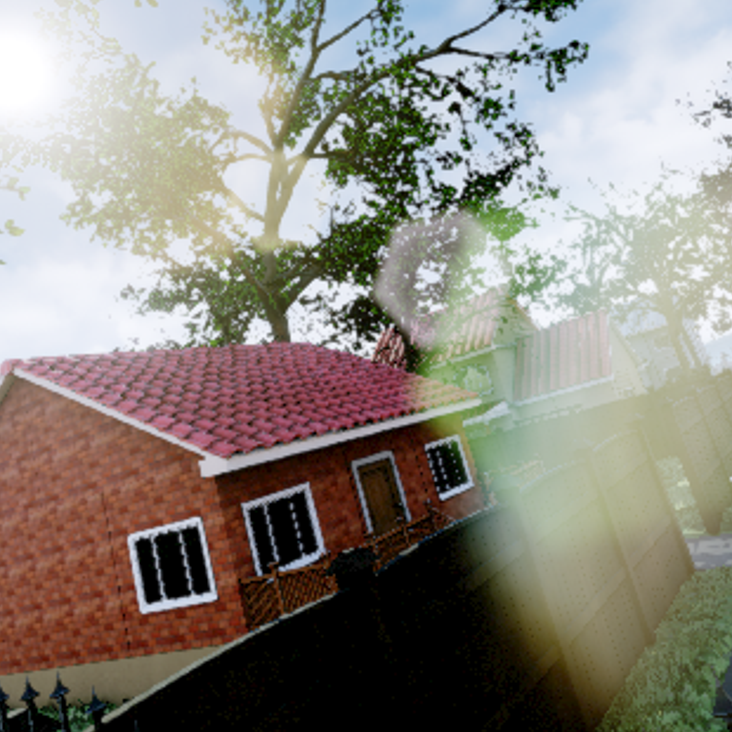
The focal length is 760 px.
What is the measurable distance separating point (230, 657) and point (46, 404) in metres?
13.0

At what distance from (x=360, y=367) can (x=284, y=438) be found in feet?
26.2

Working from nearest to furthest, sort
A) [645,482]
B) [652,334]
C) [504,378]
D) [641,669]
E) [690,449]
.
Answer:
[641,669] → [645,482] → [690,449] → [504,378] → [652,334]

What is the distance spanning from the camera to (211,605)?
45.8 feet

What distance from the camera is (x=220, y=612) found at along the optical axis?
45.5 feet

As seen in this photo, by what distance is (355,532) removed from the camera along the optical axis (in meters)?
16.7

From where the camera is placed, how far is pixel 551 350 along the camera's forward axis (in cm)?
4076

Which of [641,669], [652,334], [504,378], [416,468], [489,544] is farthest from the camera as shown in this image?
[652,334]

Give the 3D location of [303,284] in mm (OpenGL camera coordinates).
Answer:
(-2743, 3715, -32495)

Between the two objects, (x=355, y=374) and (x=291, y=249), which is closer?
(x=355, y=374)

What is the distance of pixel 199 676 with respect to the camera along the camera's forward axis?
455 centimetres

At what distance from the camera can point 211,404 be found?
15762 mm

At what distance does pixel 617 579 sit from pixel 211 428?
7.42 m

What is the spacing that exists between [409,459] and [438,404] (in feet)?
5.28

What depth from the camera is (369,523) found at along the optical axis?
56.2 feet

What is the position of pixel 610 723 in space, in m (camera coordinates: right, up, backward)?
(2.51, -3.58, -8.68)

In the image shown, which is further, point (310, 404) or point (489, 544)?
point (310, 404)

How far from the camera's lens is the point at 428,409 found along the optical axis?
64.0 ft

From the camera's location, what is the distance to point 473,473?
21.8 meters

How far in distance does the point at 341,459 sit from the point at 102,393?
5218 millimetres

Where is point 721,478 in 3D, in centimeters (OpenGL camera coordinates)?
(780, -228, -1752)

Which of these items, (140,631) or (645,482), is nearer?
(645,482)

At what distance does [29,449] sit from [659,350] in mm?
63884
